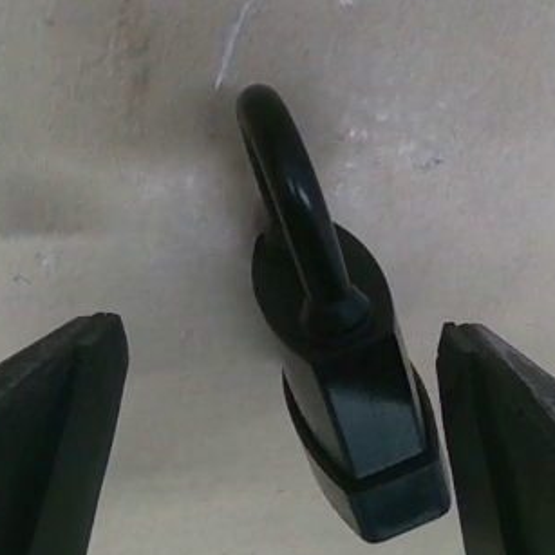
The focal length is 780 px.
is the black padlock seen at [355, 391] over 0.9 cm wide
Return a boolean. true
wondering how long the black padlock seen at [355, 391] is
Answer in a sentence. It comes to about 9.1 cm.
I want to know how far the black padlock seen at [355, 391] is from the camera. Answer in a sentence. That's 14.1 cm.
